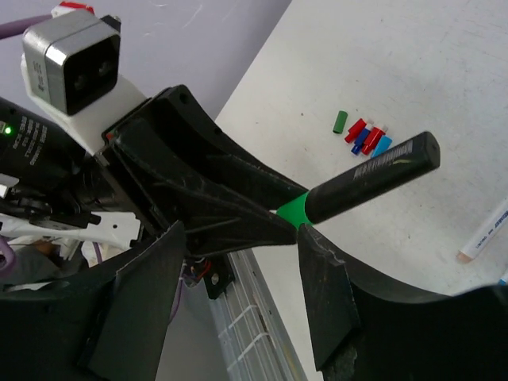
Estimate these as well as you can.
The lateral offset of the thin white pen barrel at [482, 240] from the gripper fingertips is 20.3 cm right.
The gripper's remaining advance to be level with the thin white pen barrel at [482, 240] is 5.7 cm.
